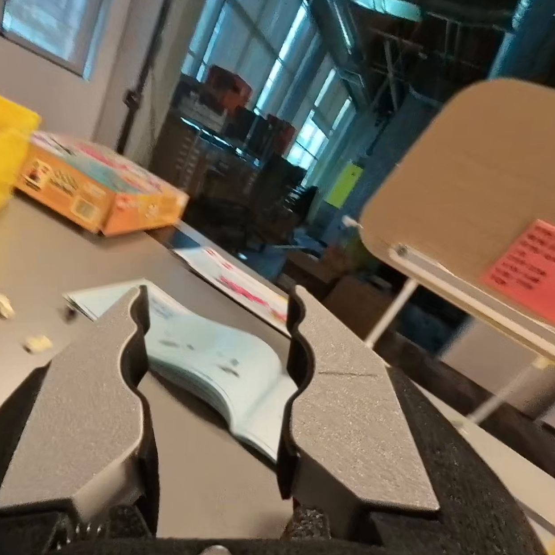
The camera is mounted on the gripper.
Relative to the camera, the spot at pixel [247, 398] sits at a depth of 29.3 centimeters.
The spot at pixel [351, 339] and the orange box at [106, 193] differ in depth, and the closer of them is the spot at pixel [351, 339].
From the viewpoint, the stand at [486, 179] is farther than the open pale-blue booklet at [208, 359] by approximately 15.8 centimeters.
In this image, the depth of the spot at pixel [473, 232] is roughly 44.1 centimeters.
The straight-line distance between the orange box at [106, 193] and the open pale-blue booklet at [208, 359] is 27.6 centimeters.
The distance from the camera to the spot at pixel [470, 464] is 7.1 centimeters.
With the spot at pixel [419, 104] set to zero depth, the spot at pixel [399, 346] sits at -204.2 centimeters.
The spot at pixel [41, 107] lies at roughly 285.2 centimeters from the camera.
